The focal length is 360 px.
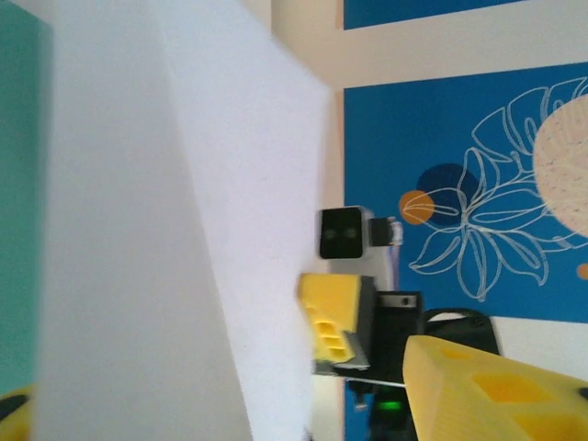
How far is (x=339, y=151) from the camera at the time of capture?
2.274 feet

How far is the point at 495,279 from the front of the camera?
61.6 centimetres

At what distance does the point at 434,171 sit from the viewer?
25.30 inches

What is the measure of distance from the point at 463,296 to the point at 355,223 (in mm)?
448

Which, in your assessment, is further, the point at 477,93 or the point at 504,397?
the point at 477,93

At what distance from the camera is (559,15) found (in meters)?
0.575

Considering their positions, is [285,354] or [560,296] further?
[560,296]

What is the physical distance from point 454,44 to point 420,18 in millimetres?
78

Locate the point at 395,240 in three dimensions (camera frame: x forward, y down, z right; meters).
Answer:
(0.293, 0.016, 0.082)

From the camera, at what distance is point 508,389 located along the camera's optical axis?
2.77 inches

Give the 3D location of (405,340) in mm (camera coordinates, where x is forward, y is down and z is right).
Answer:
(234, 78, 72)

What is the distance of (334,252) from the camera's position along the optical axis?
0.285m

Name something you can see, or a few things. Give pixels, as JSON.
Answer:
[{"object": "paper", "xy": [184, 230]}]

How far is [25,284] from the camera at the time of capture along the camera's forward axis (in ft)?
0.839

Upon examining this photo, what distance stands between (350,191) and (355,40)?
284 millimetres

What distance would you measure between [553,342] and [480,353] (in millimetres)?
666

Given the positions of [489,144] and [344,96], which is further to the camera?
[344,96]

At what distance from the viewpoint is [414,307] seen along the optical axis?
0.248m
